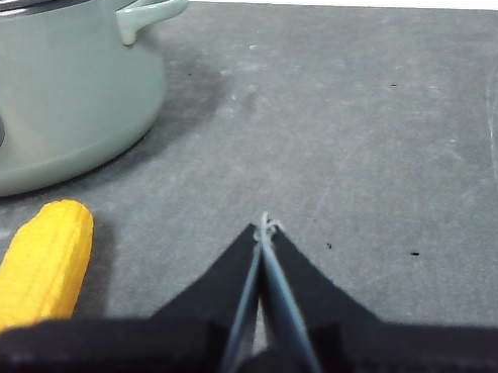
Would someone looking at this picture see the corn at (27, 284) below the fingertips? yes
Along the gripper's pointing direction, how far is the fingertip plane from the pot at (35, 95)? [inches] about 6.3 in
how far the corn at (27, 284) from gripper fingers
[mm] about 154 mm
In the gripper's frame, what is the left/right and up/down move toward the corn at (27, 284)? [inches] 4.6 in to the left / 2.9 in down
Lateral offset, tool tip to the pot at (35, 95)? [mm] 142 mm to the left
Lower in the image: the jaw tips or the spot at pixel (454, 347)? the spot at pixel (454, 347)
